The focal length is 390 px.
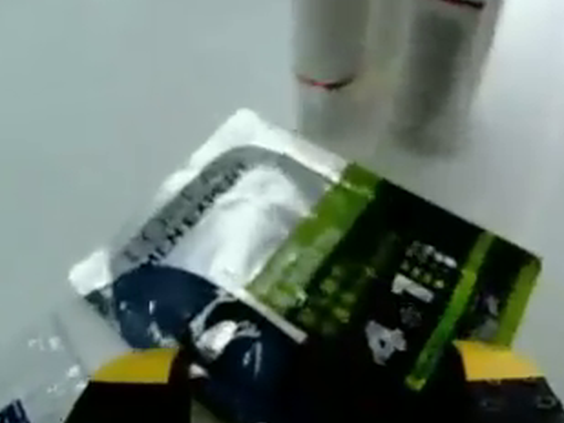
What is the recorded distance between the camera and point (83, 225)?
16.4 cm

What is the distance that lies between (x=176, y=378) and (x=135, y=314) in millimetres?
50

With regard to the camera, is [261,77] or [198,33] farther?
[198,33]

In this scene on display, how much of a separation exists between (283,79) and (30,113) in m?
0.17

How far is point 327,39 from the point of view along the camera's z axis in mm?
140

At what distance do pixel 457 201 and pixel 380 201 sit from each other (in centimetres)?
3.7

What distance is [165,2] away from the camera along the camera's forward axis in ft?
0.96

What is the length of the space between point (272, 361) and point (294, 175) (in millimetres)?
81

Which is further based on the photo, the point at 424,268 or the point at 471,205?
the point at 471,205

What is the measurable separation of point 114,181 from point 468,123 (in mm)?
187

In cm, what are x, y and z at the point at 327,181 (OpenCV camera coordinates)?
(2.0, -1.3, 16.7)

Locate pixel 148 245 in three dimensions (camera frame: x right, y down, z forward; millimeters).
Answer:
(-55, 14, 154)

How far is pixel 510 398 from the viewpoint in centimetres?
7.3

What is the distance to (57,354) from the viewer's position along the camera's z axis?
0.13 meters

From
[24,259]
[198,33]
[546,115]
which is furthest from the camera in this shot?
[198,33]

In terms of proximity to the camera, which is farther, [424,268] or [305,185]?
[305,185]

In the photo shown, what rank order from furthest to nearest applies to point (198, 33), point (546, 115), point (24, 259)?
1. point (198, 33)
2. point (546, 115)
3. point (24, 259)

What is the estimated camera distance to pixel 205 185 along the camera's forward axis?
6.74 inches

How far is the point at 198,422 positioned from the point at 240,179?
10.3 centimetres

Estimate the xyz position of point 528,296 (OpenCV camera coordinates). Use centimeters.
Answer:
(9.8, 3.6, 13.0)

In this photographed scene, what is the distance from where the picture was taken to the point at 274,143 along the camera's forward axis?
0.18 meters

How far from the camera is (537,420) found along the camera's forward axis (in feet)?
0.21

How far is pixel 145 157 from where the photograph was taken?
18.5 centimetres
